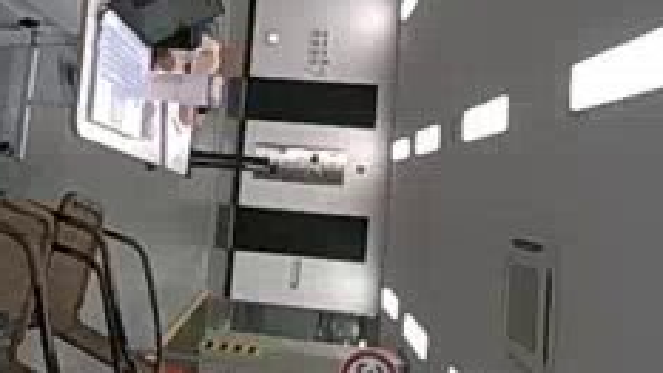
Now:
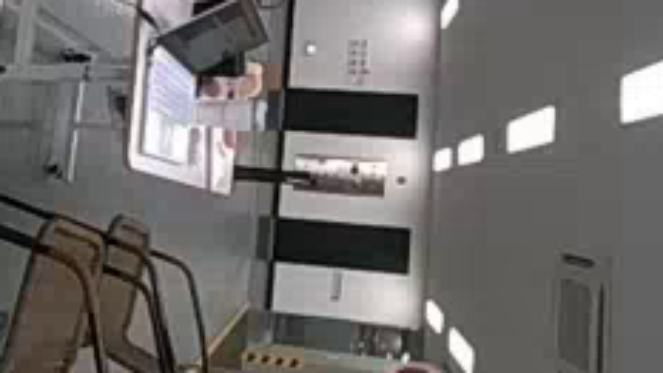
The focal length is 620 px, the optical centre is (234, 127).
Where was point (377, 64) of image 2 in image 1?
[337, 54]
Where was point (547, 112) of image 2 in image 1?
[501, 101]
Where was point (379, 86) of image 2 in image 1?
[340, 77]
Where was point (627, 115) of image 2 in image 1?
[576, 103]
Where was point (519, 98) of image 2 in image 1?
[475, 87]
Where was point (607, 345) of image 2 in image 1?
[553, 327]
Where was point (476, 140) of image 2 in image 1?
[433, 130]
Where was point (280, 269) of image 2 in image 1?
[239, 257]
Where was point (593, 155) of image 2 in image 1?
[544, 142]
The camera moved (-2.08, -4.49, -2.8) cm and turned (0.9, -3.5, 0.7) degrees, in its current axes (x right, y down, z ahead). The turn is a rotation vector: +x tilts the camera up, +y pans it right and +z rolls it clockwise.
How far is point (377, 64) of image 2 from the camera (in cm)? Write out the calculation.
Match in image 1: (337, 54)
Lens distortion: small
With the camera's turn undone = (337, 54) rotated by (-0.9, 3.5, -0.7) degrees = (375, 62)
Shift in x = 375 - 377 = -2 px, too small to triangulate
Depth ≈ 894.2 cm
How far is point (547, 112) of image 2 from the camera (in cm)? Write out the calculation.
Match in image 1: (501, 101)
Lens distortion: small
With the camera's turn undone = (501, 101) rotated by (-0.9, 3.5, -0.7) degrees = (547, 107)
Shift in y = 107 - 112 = -5 px, too small to triangulate
Depth ≈ 497.0 cm
